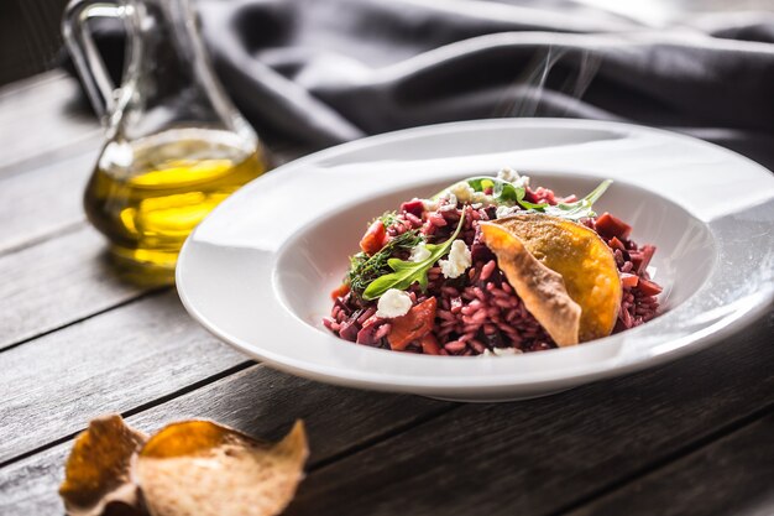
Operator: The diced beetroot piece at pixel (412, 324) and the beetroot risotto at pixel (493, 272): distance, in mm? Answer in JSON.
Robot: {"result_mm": 41}
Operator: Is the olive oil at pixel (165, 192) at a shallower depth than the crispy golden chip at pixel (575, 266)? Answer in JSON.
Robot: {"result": false}
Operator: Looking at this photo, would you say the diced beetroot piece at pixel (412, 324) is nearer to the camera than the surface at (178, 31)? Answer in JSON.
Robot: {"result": true}
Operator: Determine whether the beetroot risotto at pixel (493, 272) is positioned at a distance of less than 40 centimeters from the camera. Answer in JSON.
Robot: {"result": false}
